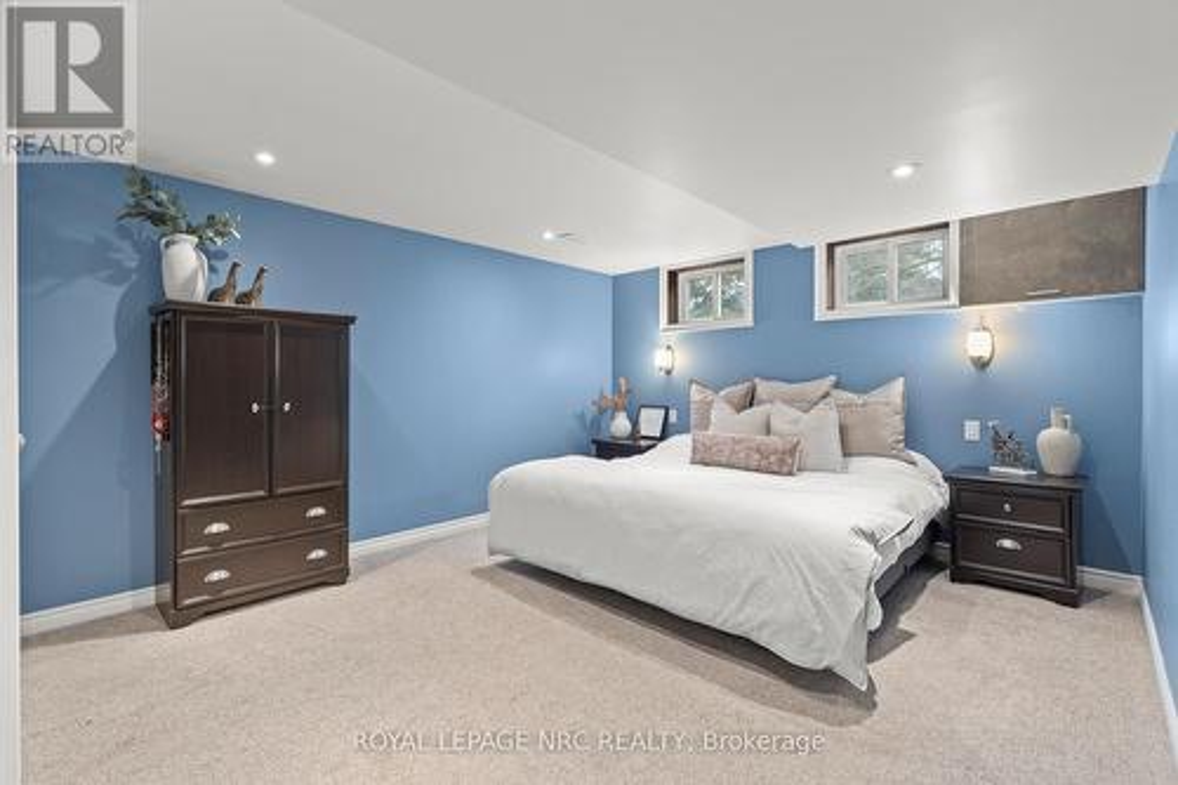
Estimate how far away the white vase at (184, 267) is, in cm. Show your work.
Edge pixels: (184, 233), (184, 301)
Physical span ≈ 36.0 cm
Apparent span = 301 - 233 = 68 px
Focal length ≈ 560 px
Depth = focal length * physical span / apparent span = 560 * 36.0 / 68 = 296.5 cm
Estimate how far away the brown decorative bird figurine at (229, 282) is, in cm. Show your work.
Edge pixels: (233, 261), (226, 304)
Physical span ≈ 24.3 cm
Apparent span = sqrt((233 - 226)^2 + (304 - 261)^2) = 44 px
Depth = focal length * physical span / apparent span = 560 * 24.3 / 44 = 309.3 cm
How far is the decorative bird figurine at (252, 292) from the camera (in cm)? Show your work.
Edge pixels: (260, 265), (252, 306)
Physical span ≈ 24.0 cm
Apparent span = sqrt((260 - 252)^2 + (306 - 265)^2) = 42 px
Depth = focal length * physical span / apparent span = 560 * 24.0 / 42 = 320.0 cm
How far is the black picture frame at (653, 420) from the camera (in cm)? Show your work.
Edge pixels: (654, 405), (654, 440)
Physical span ≈ 33.9 cm
Apparent span = 440 - 405 = 35 px
Depth = focal length * physical span / apparent span = 560 * 33.9 / 35 = 542.4 cm
